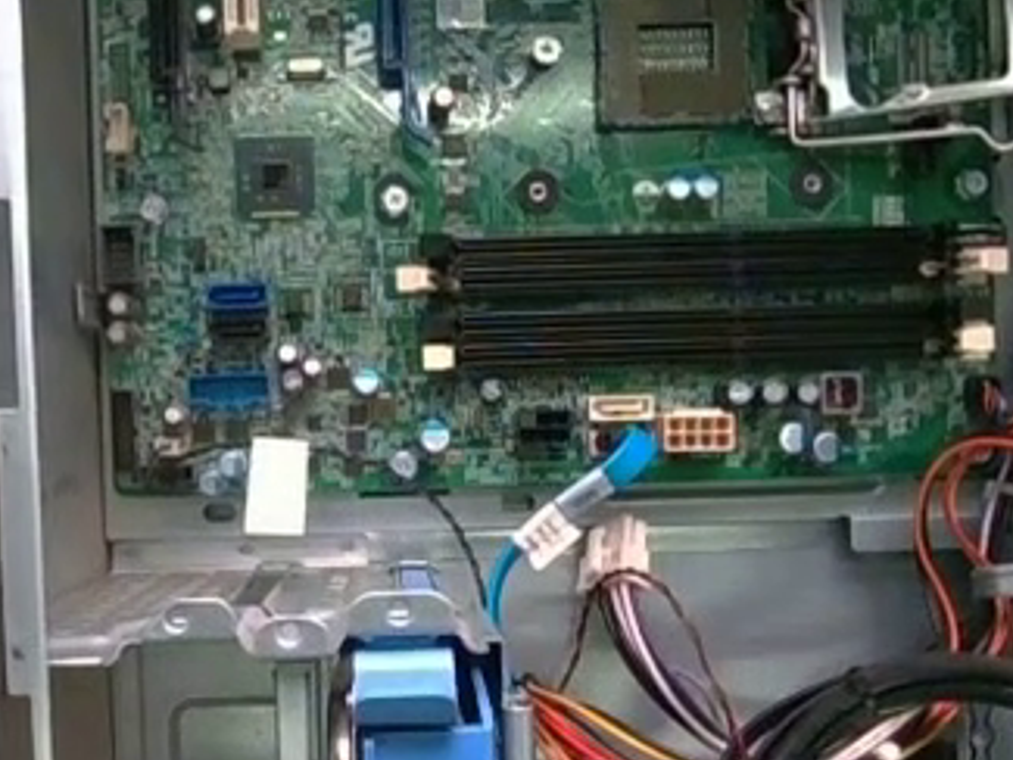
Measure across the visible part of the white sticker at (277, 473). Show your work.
Actual span ≈ 2.4 cm
Opposite edges: (277, 437), (277, 537)
Span in pixels = 537 − 437 = 100 px
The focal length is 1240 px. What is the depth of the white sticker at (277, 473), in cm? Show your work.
Depth = focal length × actual span / span in pixels = 1240 × 2.4 / 100 = 29.8 cm
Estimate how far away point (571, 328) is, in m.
0.334
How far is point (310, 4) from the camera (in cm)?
33.8
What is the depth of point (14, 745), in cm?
19.2
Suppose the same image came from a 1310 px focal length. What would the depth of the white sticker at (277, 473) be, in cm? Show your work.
Depth = focal length × actual span / span in pixels = 1310 × 2.4 / 100 = 31.4 cm
